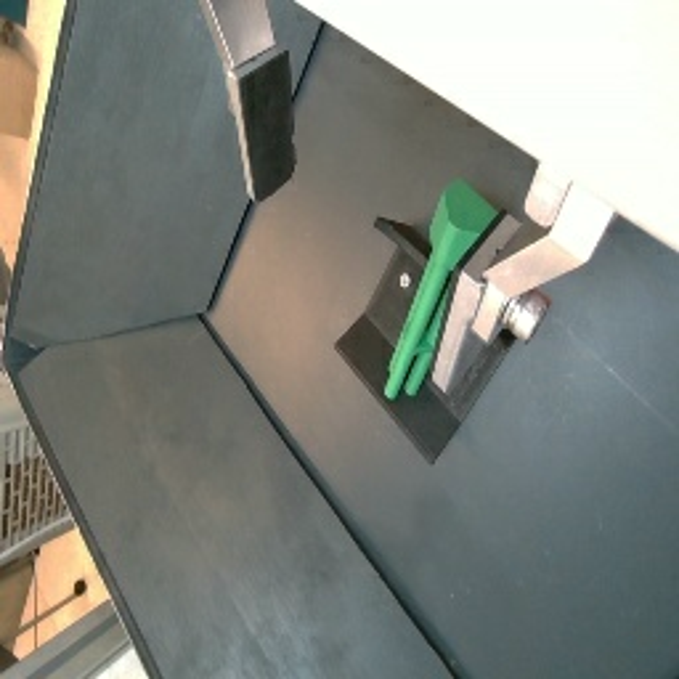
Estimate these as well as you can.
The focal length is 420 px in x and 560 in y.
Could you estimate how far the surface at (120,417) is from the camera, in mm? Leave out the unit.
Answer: 479
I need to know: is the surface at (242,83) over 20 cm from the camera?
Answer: No.
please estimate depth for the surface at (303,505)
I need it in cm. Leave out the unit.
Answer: 44.2
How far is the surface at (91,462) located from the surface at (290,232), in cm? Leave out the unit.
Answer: 29.6
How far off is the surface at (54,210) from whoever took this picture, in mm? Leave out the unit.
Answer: 450
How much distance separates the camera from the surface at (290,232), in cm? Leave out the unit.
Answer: 45.2
